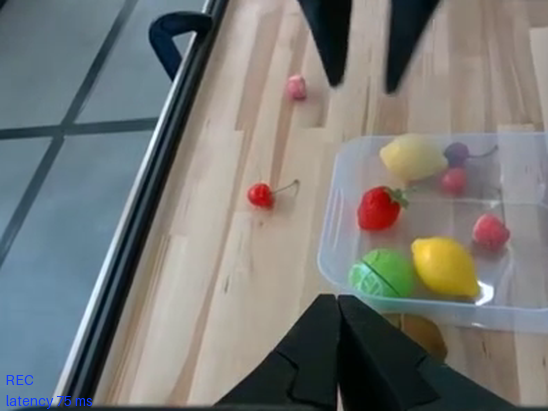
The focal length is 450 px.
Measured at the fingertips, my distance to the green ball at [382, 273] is 26.3 centimeters.
